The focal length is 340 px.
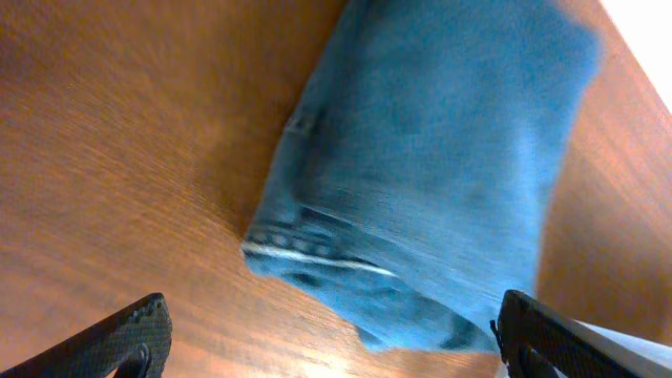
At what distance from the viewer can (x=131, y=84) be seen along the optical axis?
0.511 feet

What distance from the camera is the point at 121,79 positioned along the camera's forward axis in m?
0.15

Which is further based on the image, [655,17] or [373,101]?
[655,17]

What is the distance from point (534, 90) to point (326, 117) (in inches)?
5.66

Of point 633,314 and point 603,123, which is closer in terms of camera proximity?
point 603,123

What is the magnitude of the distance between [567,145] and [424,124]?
0.25m

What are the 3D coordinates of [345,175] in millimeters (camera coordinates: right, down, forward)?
(3, -6, 137)

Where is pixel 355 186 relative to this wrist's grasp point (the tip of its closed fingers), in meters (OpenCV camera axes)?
(0.008, -0.035, 0.041)

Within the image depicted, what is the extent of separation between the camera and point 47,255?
14.3 cm

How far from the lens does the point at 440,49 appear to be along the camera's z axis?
0.16 metres

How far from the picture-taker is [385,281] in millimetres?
185

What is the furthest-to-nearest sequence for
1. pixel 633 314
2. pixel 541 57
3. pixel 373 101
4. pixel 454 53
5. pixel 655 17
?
pixel 633 314, pixel 655 17, pixel 541 57, pixel 454 53, pixel 373 101

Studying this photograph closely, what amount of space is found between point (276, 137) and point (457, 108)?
0.10m

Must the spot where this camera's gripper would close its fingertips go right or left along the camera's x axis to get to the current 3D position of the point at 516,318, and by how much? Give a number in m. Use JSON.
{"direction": "right", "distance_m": 0.047}

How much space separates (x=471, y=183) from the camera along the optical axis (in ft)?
0.57

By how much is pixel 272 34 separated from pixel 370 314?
166mm

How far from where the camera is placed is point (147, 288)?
0.530 ft

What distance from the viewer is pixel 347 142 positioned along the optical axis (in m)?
0.14

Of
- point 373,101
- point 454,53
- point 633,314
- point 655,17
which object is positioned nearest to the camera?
point 373,101

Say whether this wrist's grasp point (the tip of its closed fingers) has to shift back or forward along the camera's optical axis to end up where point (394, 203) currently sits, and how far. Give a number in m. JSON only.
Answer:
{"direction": "forward", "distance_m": 0.047}

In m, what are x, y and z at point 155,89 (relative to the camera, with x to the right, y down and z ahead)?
(-0.086, -0.047, 0.160)

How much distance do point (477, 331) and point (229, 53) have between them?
0.757 ft

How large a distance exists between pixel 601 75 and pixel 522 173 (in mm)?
239

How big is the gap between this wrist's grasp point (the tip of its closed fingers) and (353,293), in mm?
92

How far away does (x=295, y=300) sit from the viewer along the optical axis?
0.20 m

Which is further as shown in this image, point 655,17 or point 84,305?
point 655,17

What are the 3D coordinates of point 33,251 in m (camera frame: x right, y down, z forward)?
(-0.127, 0.026, 0.141)
